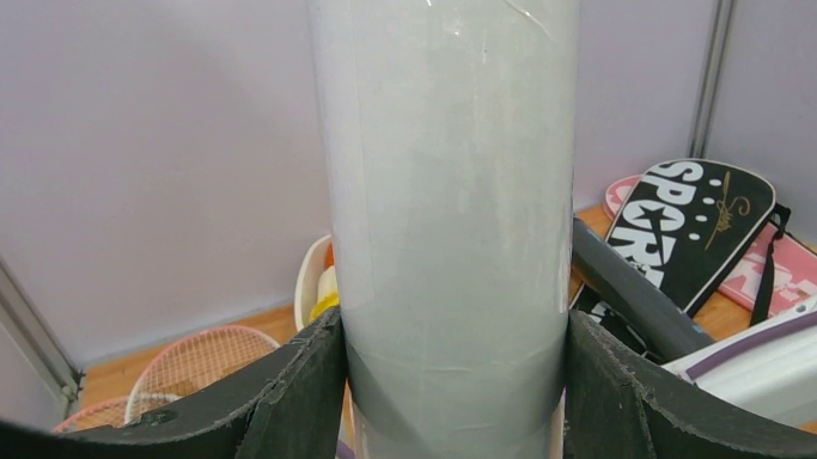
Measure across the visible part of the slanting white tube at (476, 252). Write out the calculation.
True size ≈ 5.4 cm
Opposite edges: (336, 252), (568, 252)
Size in the image = 568 - 336 = 232 px
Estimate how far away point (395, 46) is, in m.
0.10
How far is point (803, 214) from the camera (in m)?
0.93
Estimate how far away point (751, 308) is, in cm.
73.0
